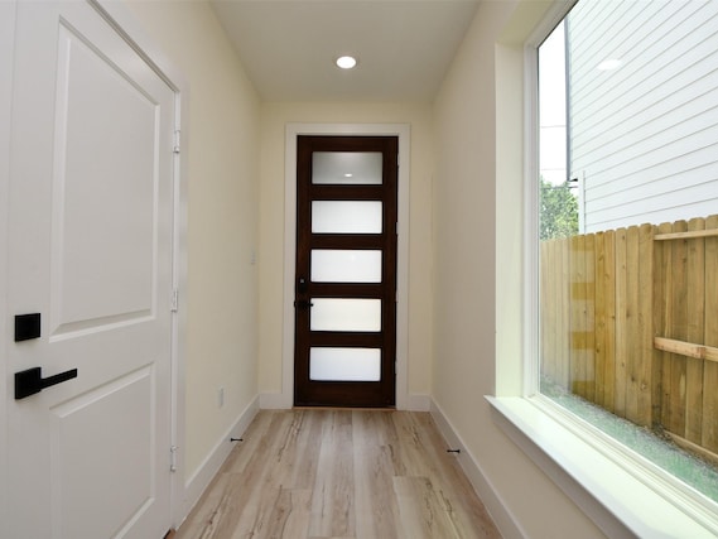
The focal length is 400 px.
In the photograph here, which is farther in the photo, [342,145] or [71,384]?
[342,145]

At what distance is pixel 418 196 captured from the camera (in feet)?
11.5

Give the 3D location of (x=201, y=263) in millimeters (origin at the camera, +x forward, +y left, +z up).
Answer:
(2056, 825, 33)

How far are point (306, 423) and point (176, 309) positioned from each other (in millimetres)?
1721

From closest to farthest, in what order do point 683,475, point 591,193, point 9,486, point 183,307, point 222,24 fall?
point 9,486 → point 683,475 → point 591,193 → point 183,307 → point 222,24

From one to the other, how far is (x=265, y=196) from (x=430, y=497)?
2.57m

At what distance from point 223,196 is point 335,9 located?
1.25m

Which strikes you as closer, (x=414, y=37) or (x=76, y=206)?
(x=76, y=206)

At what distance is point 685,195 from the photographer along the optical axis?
42.3 inches

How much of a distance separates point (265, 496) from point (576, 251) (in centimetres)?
185

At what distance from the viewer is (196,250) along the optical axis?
199 cm

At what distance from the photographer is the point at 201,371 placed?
2.08 meters

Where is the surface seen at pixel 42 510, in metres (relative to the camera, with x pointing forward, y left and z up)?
(1.00, 0.82, -0.62)

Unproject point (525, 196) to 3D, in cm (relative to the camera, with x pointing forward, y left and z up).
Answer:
(194, -79, 35)

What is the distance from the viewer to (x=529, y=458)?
1564 mm

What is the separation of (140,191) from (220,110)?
42.9 inches

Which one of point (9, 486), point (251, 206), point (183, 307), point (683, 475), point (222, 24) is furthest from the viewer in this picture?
point (251, 206)

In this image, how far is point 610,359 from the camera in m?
1.39

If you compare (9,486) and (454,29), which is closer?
(9,486)

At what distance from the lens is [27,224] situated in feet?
3.11

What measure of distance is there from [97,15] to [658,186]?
1.72 m

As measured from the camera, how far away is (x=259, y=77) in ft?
10.00

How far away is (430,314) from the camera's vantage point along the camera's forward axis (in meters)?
3.48
